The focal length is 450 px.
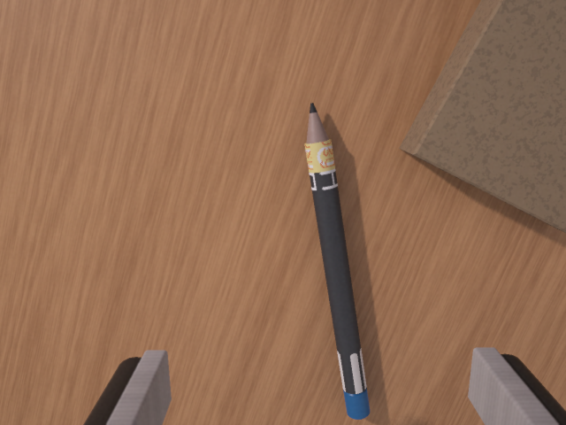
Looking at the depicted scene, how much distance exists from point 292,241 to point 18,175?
0.384 ft

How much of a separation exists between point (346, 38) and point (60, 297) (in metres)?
0.16

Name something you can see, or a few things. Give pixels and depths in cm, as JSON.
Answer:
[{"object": "pen", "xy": [336, 266], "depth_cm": 18.0}]

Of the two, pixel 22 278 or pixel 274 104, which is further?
pixel 22 278

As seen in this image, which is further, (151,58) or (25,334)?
(25,334)

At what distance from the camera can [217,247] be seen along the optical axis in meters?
0.19

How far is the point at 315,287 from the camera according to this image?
193mm

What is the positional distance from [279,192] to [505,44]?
0.311 ft

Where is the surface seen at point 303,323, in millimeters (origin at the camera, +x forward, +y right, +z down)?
(197, 9, 49)

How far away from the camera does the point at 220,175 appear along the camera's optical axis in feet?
0.60

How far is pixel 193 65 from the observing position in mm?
174

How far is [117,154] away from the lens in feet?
0.60

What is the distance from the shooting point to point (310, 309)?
7.70 inches

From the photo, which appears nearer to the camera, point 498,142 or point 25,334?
point 498,142

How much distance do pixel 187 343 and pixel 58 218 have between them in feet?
0.25

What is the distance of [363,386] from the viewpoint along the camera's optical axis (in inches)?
7.60

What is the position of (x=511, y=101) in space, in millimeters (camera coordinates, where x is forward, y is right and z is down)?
(149, 76, -37)

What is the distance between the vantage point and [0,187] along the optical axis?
0.19m
